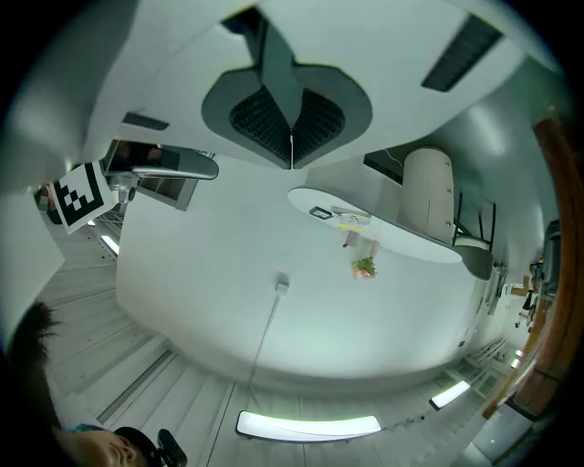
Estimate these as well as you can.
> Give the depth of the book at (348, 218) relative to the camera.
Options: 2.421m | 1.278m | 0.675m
0.675m
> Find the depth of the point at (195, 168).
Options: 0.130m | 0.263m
0.130m
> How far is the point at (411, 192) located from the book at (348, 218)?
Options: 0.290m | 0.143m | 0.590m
0.590m
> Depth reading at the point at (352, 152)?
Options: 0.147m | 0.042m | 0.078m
0.078m
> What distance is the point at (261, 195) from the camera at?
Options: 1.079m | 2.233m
1.079m
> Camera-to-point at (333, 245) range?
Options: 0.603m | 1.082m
1.082m
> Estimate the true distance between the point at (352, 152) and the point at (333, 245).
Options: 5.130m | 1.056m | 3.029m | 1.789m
1.056m
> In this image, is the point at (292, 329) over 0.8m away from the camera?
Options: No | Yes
Yes
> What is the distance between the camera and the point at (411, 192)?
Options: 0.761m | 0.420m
0.761m
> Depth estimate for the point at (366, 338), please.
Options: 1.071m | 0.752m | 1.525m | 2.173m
1.071m
